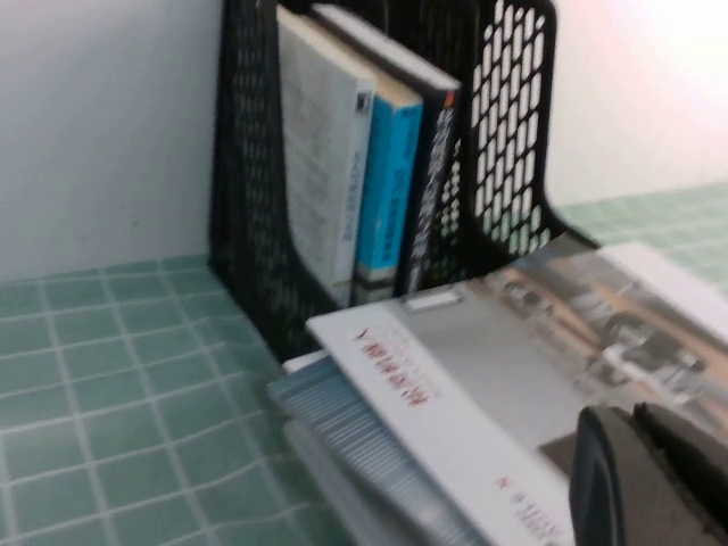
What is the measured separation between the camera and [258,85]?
0.476 m

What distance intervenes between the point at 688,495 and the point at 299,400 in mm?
282

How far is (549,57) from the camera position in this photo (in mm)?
569

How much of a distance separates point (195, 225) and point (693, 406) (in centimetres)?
43.2

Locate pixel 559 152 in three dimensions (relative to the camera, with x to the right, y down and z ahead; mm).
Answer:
(216, -143, 779)

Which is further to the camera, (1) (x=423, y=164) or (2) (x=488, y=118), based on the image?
(2) (x=488, y=118)

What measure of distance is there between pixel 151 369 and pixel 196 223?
0.165 metres

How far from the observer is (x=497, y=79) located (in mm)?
591

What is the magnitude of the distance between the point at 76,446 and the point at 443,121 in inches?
12.04

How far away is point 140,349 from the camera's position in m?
0.529

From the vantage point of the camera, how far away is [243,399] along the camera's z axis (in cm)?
48.9

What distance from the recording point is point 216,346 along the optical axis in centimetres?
53.8

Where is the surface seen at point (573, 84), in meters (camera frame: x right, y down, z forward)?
(0.217, -0.205, 0.729)

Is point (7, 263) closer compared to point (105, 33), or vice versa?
point (105, 33)

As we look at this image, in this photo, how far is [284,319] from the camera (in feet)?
1.670

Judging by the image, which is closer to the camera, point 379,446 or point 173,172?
point 379,446

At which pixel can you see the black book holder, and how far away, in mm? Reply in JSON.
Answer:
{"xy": [513, 113], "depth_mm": 591}

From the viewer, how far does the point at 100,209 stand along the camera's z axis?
57.7 cm
